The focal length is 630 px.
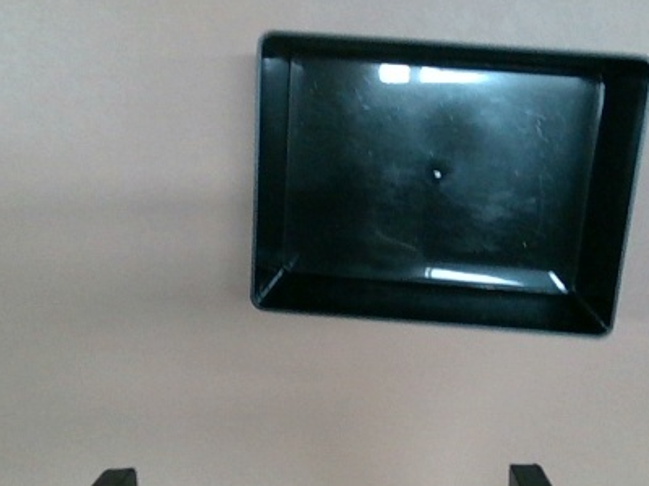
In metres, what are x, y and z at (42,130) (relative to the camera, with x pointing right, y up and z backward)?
(-0.287, 0.116, -0.661)

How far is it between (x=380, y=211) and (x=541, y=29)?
230 mm

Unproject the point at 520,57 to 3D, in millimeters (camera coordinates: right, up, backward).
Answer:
(170, 161, -535)

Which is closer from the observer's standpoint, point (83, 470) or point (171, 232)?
point (171, 232)

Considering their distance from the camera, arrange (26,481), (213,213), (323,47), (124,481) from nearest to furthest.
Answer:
(124,481)
(323,47)
(213,213)
(26,481)

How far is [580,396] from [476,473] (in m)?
0.142

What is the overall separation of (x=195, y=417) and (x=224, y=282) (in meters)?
0.161

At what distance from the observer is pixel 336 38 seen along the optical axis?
531 mm

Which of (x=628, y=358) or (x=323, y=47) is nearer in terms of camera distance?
(x=323, y=47)

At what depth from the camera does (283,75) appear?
603 millimetres

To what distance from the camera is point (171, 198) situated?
0.659m

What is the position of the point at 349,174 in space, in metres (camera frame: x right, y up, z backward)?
(0.026, 0.069, -0.628)

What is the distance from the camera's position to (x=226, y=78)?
0.625 m

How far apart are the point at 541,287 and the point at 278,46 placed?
34.7 centimetres

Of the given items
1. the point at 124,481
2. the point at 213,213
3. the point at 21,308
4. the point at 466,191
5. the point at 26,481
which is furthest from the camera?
the point at 26,481

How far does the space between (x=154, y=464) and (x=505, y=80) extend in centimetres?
56.5

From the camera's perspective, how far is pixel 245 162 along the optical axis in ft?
2.098

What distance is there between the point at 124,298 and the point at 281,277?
0.584 ft

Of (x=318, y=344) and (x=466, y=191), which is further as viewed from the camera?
(x=318, y=344)

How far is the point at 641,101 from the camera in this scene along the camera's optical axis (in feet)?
1.643

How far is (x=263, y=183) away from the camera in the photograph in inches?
23.39

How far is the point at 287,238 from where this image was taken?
0.652 meters

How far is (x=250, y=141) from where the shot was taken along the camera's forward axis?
0.634 m
